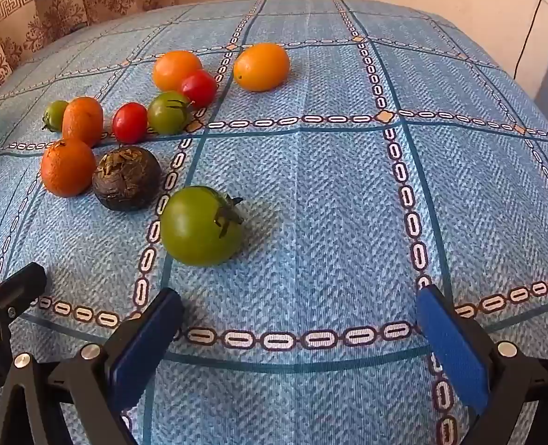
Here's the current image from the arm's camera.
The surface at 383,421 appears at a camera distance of 8.1 cm.
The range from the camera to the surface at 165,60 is 18.9 cm.
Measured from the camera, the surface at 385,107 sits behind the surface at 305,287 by 5.8 cm.
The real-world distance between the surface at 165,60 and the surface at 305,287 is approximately 19.7 cm.
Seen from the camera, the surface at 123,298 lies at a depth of 11.8 cm.
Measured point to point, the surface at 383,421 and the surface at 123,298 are 12.1 cm apart.
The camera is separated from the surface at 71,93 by 23.4 cm.
